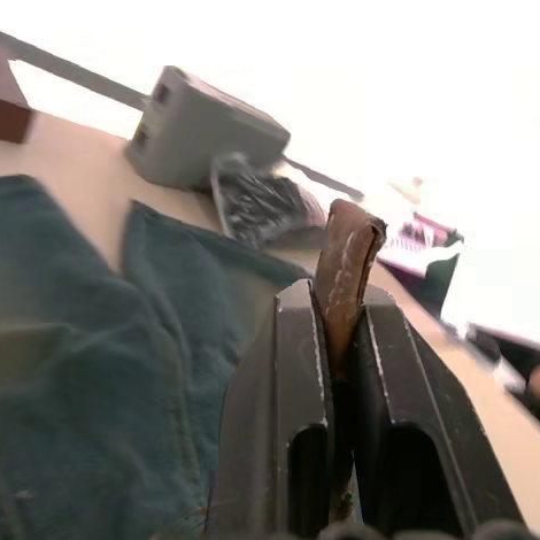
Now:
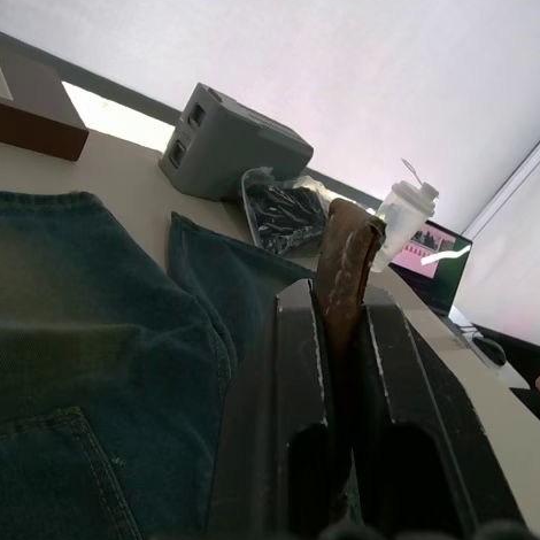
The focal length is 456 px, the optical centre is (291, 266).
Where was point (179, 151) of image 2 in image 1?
[144, 136]
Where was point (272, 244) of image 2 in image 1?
[246, 235]
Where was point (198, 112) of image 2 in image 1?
[163, 93]
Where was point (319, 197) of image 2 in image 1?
[299, 186]
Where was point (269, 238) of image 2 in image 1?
[242, 229]
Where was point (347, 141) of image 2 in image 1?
[332, 131]
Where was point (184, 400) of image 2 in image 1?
[120, 413]
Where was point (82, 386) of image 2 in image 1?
out of view
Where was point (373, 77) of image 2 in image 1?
[359, 63]
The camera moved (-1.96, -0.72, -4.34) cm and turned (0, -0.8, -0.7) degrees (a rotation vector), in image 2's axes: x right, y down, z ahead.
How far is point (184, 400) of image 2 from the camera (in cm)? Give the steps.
Same point in image 1: (120, 413)
Lens distortion: small
With the camera's turn undone = (120, 413) rotated by (0, 0.8, 0.7) degrees = (125, 410)
Shift in x = 125 - 184 = -59 px
Pixels from centre = 125 - 291 = -166 px
Depth = (focal length * move right - pixels from centre * move ahead) / shift = (456 * (-1.96) - (-166) * (-4.34)) / (-59) = (-893.76 - 720.44) / (-59) = -1614.2 / (-59) = 27.4 cm
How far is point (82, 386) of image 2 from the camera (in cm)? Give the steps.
Same point in image 1: out of view, so can't triangulate
Depth by eye: about 24.0 cm
